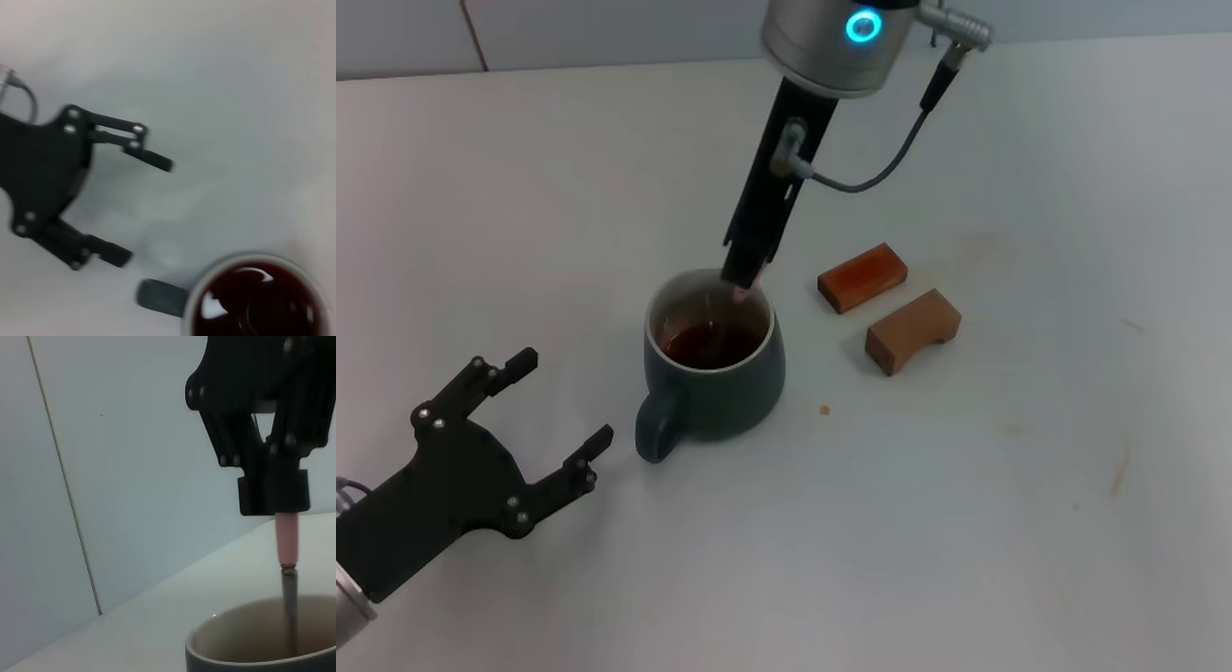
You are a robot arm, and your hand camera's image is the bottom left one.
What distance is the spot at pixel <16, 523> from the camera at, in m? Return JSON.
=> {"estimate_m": 0.585}
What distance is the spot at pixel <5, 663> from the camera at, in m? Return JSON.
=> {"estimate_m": 0.559}
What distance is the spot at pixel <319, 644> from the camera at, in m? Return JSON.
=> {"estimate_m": 0.274}
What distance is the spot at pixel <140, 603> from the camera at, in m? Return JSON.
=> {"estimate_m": 0.667}
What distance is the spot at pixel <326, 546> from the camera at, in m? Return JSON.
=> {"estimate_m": 0.723}
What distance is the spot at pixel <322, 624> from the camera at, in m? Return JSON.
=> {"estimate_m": 0.275}
